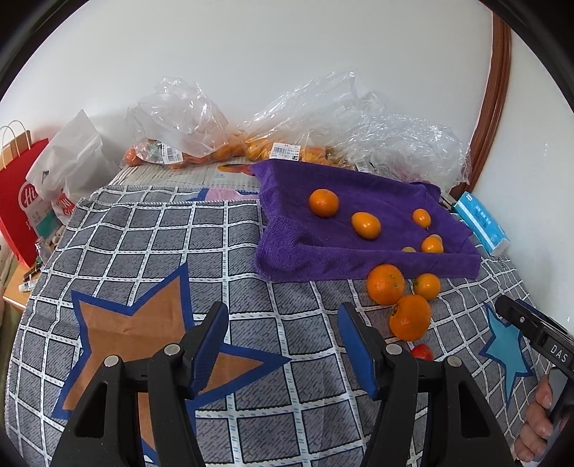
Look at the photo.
1. What depth does the camera see the point at <352, 129> at?
(A) 23 centimetres (B) 13 centimetres (C) 39 centimetres (D) 66 centimetres
(C) 39 centimetres
2. Check which of the point at <183, 133> and the point at <174, 314> is farther from the camera.
(A) the point at <174, 314> (B) the point at <183, 133>
(B) the point at <183, 133>
3. Between the point at <183, 133> and the point at <461, 315>, what's the distance?
(A) 24 centimetres (B) 44 centimetres
(B) 44 centimetres
4. What's the distance to the point at <220, 373> from the camera position?
(A) 7 centimetres (B) 13 centimetres
(B) 13 centimetres
